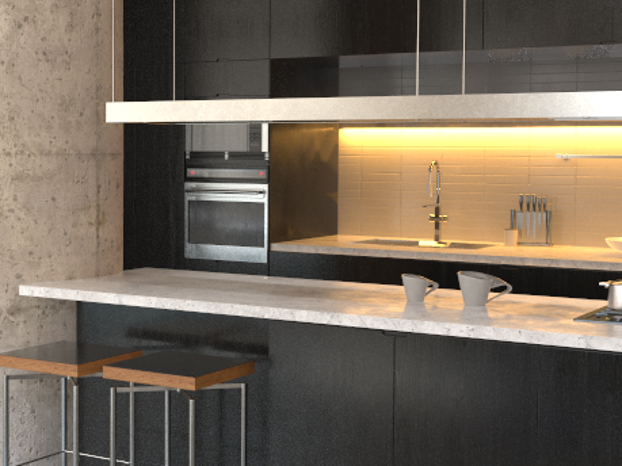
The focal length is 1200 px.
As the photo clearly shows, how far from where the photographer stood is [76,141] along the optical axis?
5655mm

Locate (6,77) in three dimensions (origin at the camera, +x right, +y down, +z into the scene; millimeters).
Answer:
(-1420, -723, 5484)

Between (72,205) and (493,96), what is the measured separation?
2.16 m

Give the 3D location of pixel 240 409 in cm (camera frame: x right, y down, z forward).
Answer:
(-31, 78, 531)

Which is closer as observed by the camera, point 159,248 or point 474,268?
point 474,268

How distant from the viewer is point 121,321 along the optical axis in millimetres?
5590

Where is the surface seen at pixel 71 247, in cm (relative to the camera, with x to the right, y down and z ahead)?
(-115, 7, 567)

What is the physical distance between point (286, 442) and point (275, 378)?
0.25 meters

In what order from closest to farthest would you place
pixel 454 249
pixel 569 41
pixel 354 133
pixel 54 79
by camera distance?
1. pixel 54 79
2. pixel 569 41
3. pixel 454 249
4. pixel 354 133

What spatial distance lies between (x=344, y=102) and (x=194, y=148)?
138 inches

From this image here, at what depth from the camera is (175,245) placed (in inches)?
328

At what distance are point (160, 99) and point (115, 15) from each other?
8.04ft

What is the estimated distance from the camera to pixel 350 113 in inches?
191

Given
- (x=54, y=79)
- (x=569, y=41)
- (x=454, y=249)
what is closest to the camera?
(x=54, y=79)

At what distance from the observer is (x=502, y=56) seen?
25.4 feet

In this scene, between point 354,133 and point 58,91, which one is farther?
point 354,133

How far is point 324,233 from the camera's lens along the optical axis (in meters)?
8.69

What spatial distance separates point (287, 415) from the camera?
4.80 metres

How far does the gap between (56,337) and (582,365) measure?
256 centimetres

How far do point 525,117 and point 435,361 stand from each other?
0.95 m

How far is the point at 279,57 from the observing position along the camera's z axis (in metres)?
7.86

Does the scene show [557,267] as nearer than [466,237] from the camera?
Yes

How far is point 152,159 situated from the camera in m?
8.39
